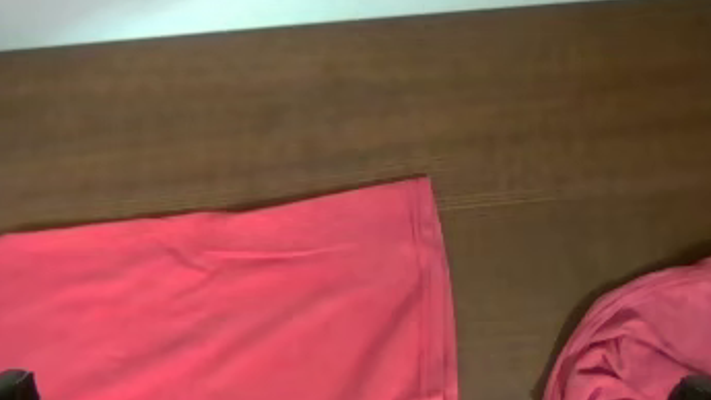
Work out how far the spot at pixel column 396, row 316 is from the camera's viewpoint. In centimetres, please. Somewhere near 42.3cm.
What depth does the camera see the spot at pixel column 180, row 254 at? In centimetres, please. It's roughly 43.3cm from the lens.
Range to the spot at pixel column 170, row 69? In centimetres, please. 46.9cm, roughly.
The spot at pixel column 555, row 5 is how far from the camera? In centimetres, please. Its depth is about 48.5cm.
